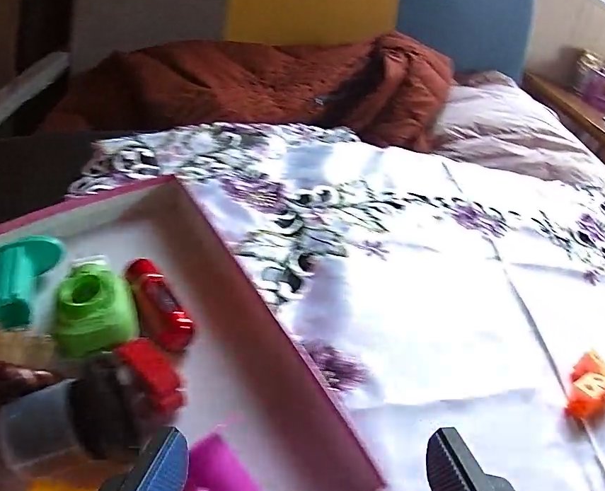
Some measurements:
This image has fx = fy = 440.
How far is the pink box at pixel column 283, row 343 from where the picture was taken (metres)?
about 0.242 metres

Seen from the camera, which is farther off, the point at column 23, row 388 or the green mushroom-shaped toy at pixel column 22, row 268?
the green mushroom-shaped toy at pixel column 22, row 268

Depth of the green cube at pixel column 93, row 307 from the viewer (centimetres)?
about 22.4 centimetres

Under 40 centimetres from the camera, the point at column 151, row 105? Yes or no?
no

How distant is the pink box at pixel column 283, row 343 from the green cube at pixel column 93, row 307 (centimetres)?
about 11.1 centimetres

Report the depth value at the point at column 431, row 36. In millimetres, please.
about 933 millimetres

